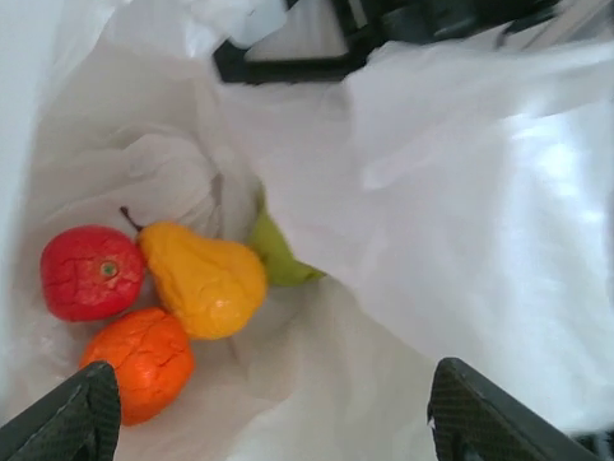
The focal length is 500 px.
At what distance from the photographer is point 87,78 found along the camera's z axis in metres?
0.376

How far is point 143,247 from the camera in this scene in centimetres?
29.9

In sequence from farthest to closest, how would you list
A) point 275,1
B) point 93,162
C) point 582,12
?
point 582,12, point 93,162, point 275,1

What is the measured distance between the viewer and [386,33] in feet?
0.598

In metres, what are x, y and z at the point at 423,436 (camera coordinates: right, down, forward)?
(0.083, 0.148, 0.370)

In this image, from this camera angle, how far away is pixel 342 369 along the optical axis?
1.221 ft

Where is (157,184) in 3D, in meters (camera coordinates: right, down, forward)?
(-0.114, -0.035, 0.368)

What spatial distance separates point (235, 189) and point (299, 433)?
7.35 inches

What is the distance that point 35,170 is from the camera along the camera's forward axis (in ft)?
1.091

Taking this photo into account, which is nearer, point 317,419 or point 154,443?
point 154,443

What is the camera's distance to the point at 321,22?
8.16 inches

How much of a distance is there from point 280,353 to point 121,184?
17.0 cm

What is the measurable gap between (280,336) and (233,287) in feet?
0.260

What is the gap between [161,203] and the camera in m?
0.363

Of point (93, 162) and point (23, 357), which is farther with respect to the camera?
point (93, 162)

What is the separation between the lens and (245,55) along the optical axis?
22.0 centimetres

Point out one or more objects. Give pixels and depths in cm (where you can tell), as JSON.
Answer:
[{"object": "green fruit", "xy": [274, 255], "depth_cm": 34.6}, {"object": "smooth yellow pear-shaped fruit", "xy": [203, 280], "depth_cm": 29.4}, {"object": "wrinkled orange fruit", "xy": [139, 362], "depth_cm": 25.9}, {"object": "round red fruit", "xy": [92, 274], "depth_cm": 26.4}, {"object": "plastic bag", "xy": [478, 228]}]

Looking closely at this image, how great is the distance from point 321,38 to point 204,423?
0.784 feet
